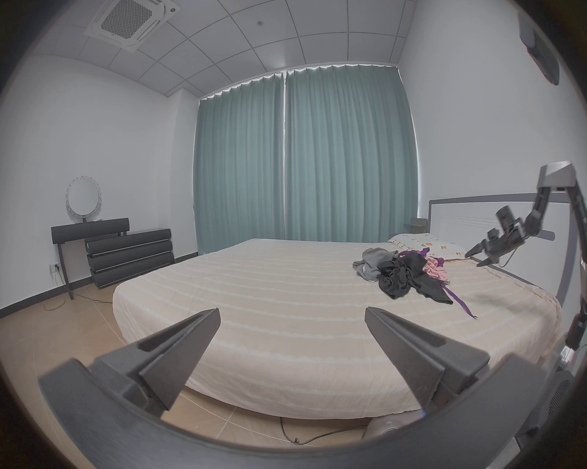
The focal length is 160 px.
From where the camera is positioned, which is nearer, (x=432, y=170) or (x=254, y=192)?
(x=432, y=170)

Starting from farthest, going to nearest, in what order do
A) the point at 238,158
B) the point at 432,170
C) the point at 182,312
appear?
the point at 238,158 → the point at 432,170 → the point at 182,312

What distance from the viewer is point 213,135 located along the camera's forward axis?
2.135m

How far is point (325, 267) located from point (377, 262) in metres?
0.283

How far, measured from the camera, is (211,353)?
11.98 inches

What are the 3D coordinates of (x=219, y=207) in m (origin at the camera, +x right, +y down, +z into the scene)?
(-1.123, -0.423, 2.284)

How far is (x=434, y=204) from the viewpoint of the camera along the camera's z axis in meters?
1.228

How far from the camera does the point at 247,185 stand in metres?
2.117

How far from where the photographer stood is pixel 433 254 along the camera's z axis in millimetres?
833

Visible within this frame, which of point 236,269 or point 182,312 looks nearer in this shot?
point 182,312

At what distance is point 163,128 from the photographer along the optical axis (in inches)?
69.96

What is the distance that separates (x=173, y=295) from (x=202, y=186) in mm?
2307

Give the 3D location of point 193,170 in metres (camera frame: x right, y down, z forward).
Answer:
(-1.683, -1.086, 2.310)

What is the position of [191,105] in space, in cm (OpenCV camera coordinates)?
(-177.5, -225.9, 196.8)

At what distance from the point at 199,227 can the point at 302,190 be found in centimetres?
183.4

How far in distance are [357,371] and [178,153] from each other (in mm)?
3028

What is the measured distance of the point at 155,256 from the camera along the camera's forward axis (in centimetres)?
180.5

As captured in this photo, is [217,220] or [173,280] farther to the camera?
[217,220]

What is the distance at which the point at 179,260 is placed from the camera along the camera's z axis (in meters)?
2.168

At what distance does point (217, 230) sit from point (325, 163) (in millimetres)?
1857

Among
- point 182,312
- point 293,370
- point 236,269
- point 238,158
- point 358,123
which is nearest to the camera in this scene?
point 293,370

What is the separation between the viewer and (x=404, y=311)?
1.361ft

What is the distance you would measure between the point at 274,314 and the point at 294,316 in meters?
0.062
